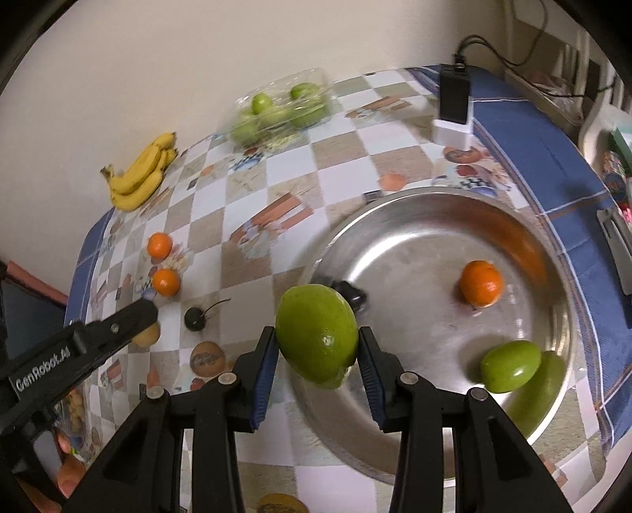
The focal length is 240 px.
Of the surface at (338, 373) and the white block @ (452, 135), the one nearer the lens is the surface at (338, 373).
Along the camera's viewing axis, the dark cherry @ (354, 295) is 19 centimeters out.
Measured point to point, the metal bowl @ (434, 197) and the large green fruit @ (316, 315) are 15 centimeters apart.
Comparing the large green fruit @ (316, 315) with the metal bowl @ (434, 197), the nearer to the camera is the large green fruit.
